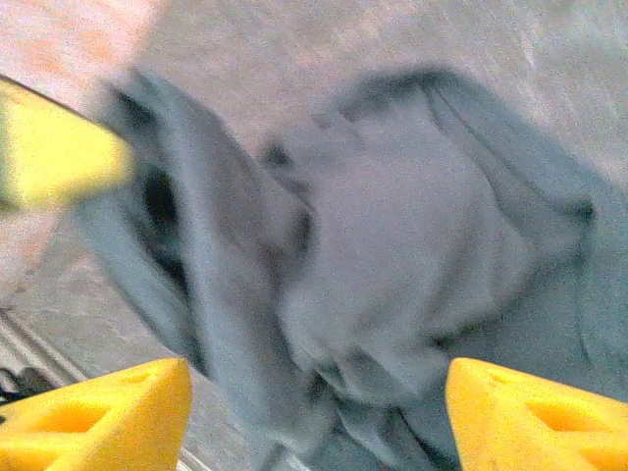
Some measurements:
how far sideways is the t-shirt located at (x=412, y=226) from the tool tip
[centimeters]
Right by 4.4 cm

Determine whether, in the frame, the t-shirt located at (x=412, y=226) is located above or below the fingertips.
Above

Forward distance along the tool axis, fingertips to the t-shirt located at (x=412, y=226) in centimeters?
9.6 cm

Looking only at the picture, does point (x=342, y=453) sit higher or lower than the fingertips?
Lower

